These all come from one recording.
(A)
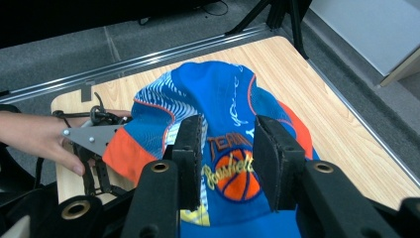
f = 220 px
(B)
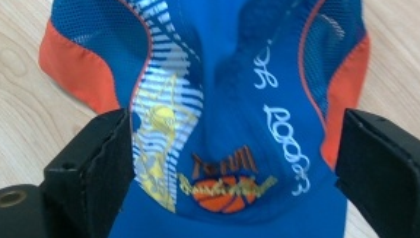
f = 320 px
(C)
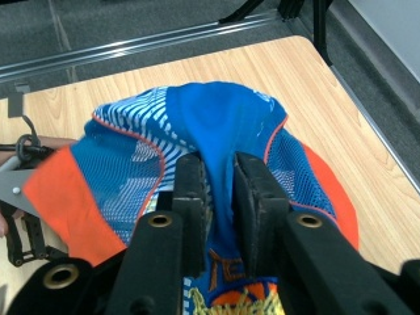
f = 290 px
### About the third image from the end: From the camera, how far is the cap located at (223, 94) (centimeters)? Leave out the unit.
16.6

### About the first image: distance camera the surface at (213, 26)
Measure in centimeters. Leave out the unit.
155.3

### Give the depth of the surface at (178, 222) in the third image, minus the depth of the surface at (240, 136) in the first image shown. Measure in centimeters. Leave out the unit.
-6.3

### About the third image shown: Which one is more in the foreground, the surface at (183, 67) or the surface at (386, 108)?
surface at (183, 67)

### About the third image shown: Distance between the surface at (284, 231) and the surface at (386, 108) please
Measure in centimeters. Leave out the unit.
147.6

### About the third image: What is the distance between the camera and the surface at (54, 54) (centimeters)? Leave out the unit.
119.6

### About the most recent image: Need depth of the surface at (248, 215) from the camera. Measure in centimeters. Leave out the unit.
8.0

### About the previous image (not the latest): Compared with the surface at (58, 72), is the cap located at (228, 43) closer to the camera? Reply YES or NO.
YES

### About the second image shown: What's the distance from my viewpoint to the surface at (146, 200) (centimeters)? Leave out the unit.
19.3

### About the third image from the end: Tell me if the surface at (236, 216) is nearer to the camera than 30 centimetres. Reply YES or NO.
YES

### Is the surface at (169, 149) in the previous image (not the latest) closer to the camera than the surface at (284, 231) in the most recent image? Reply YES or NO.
NO

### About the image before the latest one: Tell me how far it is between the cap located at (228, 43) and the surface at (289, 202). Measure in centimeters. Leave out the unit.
9.2

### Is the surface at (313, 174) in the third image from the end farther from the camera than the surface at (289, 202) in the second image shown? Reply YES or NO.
NO

